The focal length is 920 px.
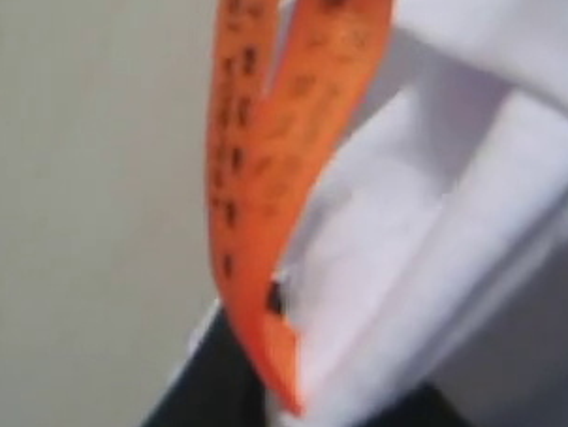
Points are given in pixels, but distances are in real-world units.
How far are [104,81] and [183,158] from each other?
0.190 feet

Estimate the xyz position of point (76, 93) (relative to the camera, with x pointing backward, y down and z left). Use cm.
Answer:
(-45.5, -6.0, 10.3)

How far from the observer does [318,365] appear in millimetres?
96

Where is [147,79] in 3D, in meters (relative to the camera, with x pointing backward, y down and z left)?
(-0.437, -0.064, 0.065)

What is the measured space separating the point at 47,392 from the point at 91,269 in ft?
0.21

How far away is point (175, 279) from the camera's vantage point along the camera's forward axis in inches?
17.25

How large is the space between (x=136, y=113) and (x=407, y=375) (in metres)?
0.36

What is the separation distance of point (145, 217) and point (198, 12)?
0.10 metres

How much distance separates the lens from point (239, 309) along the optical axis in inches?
3.67

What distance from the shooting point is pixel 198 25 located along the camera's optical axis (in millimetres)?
425

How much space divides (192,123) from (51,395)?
15.4 centimetres

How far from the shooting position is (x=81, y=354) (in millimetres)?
462

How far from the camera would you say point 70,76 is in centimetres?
45.6

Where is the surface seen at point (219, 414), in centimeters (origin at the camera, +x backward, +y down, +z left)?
(-8.7, 1.8, 0.6)

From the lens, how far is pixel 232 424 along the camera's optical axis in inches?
3.36

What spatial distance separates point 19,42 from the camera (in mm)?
467

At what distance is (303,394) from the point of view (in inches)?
3.60

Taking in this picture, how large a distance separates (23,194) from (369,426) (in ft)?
1.35
